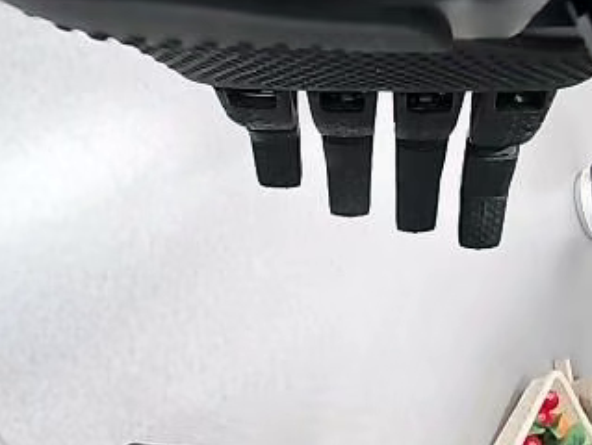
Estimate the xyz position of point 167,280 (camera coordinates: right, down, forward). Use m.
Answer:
(-0.149, 0.071, 0.699)

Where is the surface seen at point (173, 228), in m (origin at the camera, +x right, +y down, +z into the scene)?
(-0.145, 0.010, 0.717)

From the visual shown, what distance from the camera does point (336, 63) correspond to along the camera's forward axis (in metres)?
0.08

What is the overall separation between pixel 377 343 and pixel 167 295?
394 millimetres

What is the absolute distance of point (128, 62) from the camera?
0.72 metres

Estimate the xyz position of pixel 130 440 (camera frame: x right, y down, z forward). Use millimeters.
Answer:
(-176, 238, 629)

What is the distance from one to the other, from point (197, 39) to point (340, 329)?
0.84 metres

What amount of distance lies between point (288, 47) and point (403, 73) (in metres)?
0.02

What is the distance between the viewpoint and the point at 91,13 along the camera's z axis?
64 mm

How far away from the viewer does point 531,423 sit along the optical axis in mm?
1234

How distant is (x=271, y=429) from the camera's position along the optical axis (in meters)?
0.75

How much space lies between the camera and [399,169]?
0.16m

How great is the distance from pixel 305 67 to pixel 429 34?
0.096 ft

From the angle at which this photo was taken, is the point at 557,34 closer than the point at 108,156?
Yes

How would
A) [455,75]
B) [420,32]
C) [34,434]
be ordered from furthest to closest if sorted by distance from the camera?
[34,434] → [455,75] → [420,32]

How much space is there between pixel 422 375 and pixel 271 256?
15.81 inches

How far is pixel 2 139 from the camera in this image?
23.99 inches

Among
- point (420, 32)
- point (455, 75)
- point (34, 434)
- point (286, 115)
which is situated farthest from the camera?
point (34, 434)

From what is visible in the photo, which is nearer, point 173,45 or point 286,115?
point 173,45

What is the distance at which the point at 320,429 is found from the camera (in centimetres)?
81.0

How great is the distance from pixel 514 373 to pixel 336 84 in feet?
4.32

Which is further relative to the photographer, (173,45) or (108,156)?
(108,156)

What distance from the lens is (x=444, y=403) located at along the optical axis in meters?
1.03
